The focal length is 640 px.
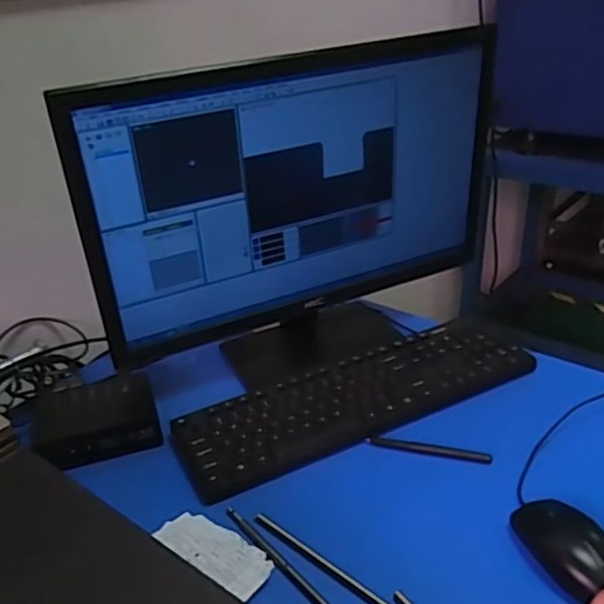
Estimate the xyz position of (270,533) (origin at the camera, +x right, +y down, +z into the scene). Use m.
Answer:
(-0.030, 0.215, 0.584)

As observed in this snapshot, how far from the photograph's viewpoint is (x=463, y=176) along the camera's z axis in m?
0.80

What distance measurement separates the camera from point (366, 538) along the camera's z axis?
576mm

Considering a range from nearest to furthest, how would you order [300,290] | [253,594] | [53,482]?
1. [53,482]
2. [253,594]
3. [300,290]

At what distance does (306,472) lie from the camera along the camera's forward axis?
25.60 inches

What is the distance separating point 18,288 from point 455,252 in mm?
601

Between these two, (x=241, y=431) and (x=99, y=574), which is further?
(x=241, y=431)

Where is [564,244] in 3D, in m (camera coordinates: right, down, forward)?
(0.865, -0.187, 2.111)

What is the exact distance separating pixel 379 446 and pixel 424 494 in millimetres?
75

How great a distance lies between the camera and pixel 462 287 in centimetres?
168.4

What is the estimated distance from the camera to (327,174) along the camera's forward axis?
722 mm

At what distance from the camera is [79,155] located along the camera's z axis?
23.47 inches

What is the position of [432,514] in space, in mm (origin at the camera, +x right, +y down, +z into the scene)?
(123, 200, 593)

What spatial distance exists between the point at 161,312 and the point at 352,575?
13.59 inches

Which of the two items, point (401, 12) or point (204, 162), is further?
point (401, 12)

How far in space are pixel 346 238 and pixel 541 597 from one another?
438mm

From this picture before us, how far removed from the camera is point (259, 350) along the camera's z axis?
852 mm

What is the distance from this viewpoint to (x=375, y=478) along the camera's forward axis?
2.095ft

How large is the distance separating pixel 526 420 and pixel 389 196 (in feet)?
0.99

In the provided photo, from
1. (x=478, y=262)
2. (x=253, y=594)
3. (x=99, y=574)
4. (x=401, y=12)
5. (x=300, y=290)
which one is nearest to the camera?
(x=99, y=574)

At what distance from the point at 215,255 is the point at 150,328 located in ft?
0.36

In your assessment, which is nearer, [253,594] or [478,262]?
[253,594]

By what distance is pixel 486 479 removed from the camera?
0.62 metres
